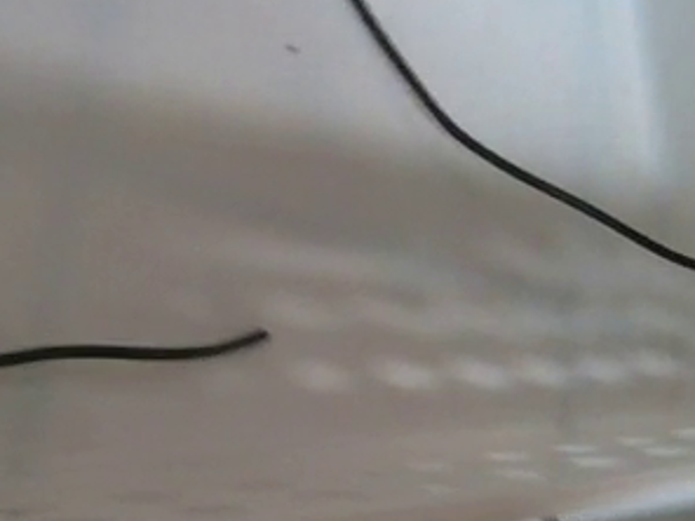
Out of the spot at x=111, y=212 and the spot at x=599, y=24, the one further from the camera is the spot at x=599, y=24.
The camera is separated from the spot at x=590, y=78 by 19.5 centimetres.
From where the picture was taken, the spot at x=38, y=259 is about 12.3 centimetres away.
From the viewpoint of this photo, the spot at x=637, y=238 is 19.5 centimetres away.
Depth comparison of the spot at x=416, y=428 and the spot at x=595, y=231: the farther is the spot at x=595, y=231.
